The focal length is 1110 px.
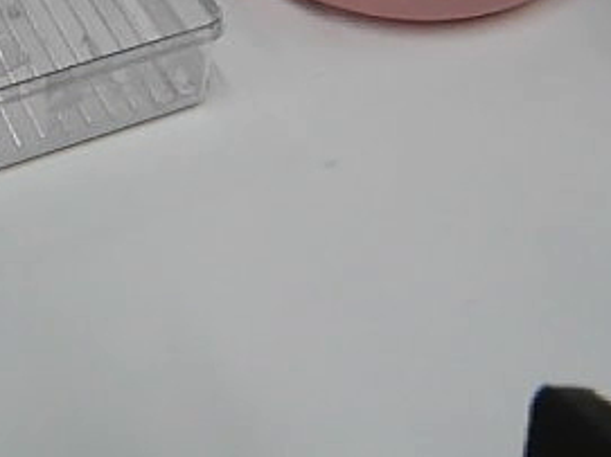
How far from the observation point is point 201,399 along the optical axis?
1.327 ft

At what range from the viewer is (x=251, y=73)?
514 mm

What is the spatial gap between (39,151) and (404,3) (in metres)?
0.185

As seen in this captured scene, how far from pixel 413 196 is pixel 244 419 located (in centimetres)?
12.9

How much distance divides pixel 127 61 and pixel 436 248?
5.76 inches

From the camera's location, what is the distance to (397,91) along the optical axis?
1.689ft

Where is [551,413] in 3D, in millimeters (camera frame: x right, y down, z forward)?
(24, 18, 118)

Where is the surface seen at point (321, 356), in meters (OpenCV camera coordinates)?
(0.005, 0.048, 0.422)

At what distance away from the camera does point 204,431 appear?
39.7cm

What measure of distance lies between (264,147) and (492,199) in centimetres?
9.7

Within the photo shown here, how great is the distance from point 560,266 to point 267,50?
16.6cm

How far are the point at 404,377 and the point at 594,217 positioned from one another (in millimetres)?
116

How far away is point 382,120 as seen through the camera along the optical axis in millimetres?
502

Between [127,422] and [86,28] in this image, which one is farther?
[86,28]

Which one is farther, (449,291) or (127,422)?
(449,291)

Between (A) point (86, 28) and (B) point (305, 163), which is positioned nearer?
(B) point (305, 163)

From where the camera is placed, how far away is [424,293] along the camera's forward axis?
444mm

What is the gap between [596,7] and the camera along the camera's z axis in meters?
0.563

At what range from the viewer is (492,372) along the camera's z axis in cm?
42.5

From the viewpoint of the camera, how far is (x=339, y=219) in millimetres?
463

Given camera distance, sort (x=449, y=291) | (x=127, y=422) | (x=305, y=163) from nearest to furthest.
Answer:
(x=127, y=422) → (x=449, y=291) → (x=305, y=163)

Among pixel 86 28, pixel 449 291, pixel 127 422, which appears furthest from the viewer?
pixel 86 28

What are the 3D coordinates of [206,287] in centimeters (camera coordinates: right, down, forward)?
(-3.9, 2.3, 43.6)
